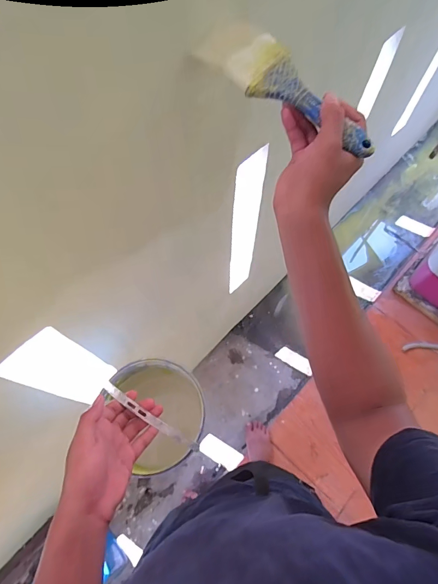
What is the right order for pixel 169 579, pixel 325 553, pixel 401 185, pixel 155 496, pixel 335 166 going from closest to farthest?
pixel 325 553, pixel 169 579, pixel 335 166, pixel 155 496, pixel 401 185

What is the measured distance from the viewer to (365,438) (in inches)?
15.37

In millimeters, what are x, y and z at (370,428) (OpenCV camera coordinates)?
(167, 150, 389)

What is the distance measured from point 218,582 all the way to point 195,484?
1254mm

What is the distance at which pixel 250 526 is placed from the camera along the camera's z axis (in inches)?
11.60

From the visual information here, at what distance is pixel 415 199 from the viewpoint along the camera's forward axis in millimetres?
1873

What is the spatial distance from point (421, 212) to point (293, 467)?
1425mm

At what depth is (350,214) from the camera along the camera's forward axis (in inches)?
70.39

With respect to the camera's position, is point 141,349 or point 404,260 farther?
point 404,260

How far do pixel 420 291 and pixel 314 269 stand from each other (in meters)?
1.38

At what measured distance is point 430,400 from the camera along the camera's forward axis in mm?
1482

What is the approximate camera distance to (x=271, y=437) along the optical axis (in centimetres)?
141.9

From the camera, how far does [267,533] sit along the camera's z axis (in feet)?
0.89

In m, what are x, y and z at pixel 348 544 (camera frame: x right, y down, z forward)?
(0.088, 0.172, 0.240)

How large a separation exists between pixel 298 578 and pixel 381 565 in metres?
0.05

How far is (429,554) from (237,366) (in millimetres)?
1333

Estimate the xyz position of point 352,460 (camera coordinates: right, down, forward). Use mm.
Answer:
(150, 190, 396)

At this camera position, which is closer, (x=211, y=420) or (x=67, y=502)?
(x=67, y=502)

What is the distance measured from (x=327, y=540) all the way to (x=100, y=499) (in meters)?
0.25

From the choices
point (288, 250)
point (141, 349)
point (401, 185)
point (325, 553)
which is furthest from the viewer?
point (401, 185)

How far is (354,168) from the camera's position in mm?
380

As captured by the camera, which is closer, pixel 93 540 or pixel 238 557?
pixel 238 557

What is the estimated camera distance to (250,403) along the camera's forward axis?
1483mm
